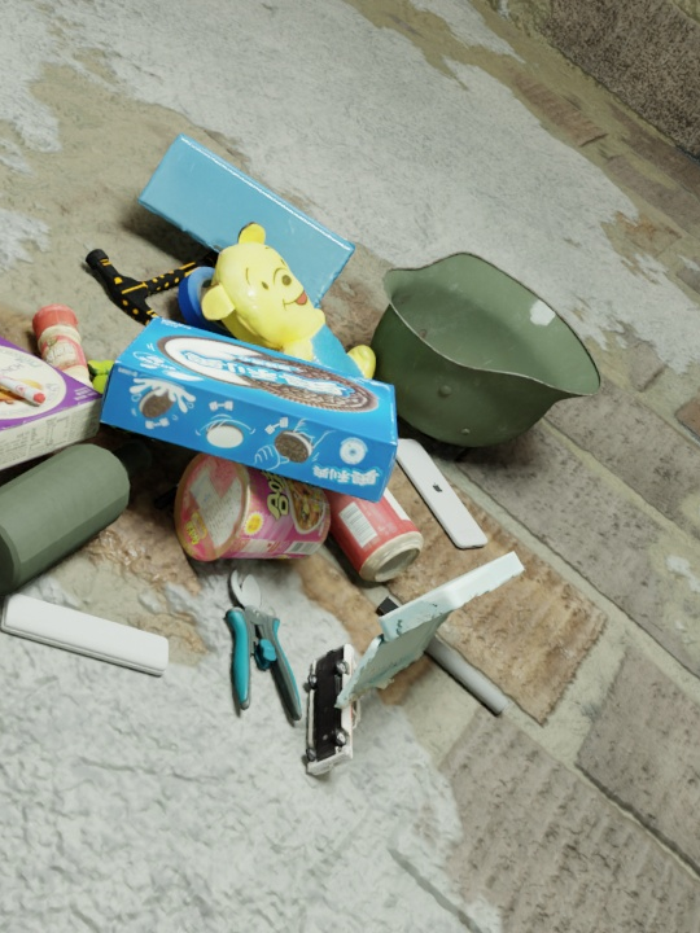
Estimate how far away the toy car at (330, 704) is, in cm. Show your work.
Edges: (333, 649), (326, 775)
True span ~ 10.0 cm
Span in the image = sqrt((333 - 326)**2 + (775 - 649)**2) = 126 px
Focal length ~ 1190 px
Distance from the camera = focal length * true span / span in the image = 1190 * 10.0 / 126 = 94.4 cm
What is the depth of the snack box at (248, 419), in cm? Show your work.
Edges: (113, 366), (395, 449)
True span ~ 25.3 cm
Span in the image = sqrt((395 - 113)**2 + (449 - 366)**2) = 294 px
Distance from the camera = focal length * true span / span in the image = 1190 * 25.3 / 294 = 102.4 cm
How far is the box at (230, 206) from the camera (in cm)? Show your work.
Edges: (157, 164), (335, 279)
True span ~ 23.8 cm
Span in the image = sqrt((335 - 157)**2 + (279 - 164)**2) = 212 px
Distance from the camera = focal length * true span / span in the image = 1190 * 23.8 / 212 = 133.6 cm
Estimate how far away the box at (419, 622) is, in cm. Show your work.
Edges: (336, 703), (516, 553)
True span ~ 18.6 cm
Span in the image = sqrt((516 - 336)**2 + (703 - 553)**2) = 234 px
Distance from the camera = focal length * true span / span in the image = 1190 * 18.6 / 234 = 94.6 cm
